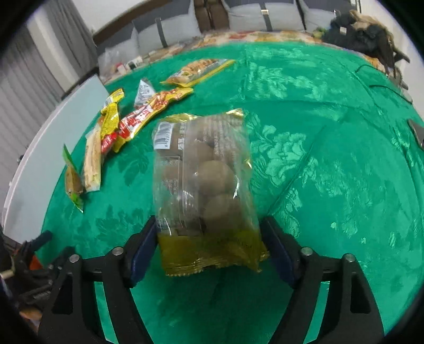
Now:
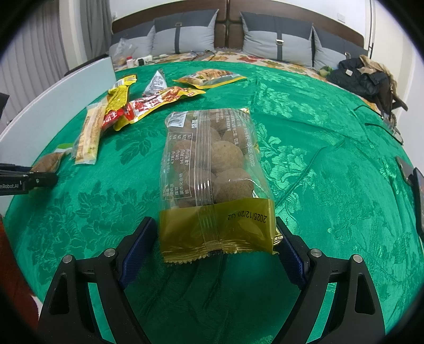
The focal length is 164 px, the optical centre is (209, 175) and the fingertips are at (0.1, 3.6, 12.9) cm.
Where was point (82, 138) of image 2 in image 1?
[85, 167]
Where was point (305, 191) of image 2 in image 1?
[305, 183]
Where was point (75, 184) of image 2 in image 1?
[91, 211]
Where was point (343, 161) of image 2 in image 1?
[348, 138]
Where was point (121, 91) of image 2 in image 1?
[112, 110]
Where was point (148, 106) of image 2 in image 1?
[140, 119]
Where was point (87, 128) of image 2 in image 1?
[88, 157]
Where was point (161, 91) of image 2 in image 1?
[149, 99]
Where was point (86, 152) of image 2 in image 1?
[91, 179]
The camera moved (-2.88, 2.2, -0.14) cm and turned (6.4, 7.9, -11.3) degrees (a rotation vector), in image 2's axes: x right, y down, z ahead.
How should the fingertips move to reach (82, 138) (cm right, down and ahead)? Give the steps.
Match in image 1: (85, 167)
Lens distortion: too large to triangulate
Estimated depth ~ 16.8 cm
Right of the camera ~ -17.2 cm
Down from the camera ~ -5.1 cm
From the fingertips = (right, down, depth) - fingertips = (-17.2, -5.1, 16.8) - (0.1, 3.6, 12.9) = (-17.3, -8.7, 3.9) cm
Between the fingers? no
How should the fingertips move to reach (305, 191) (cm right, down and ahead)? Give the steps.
Match in image 1: (305, 183)
Lens distortion: large, but it mostly cancels out here
Corrected for the turn = (305, 183) rotated by (-6.4, -7.9, 11.3) degrees = (273, 216)
Disparity in x = 273 - 305 = -32 px
Pixels from centre = 273 - 209 = 64 px
Depth = (focal length * move right - pixels from centre * move ahead) / disparity = (164 * (-2.88) - 64 * (-0.14)) / (-32) = (-472.32 - (-8.96)) / (-32) = -463.36 / (-32) = 14.5 cm
Right of the camera ~ 9.6 cm
Down from the camera ~ 1.6 cm
From the fingertips = (right, down, depth) - fingertips = (9.6, 1.6, 14.5) - (0.1, 3.6, 12.9) = (9.5, -2.0, 1.6) cm
Between the fingers? no
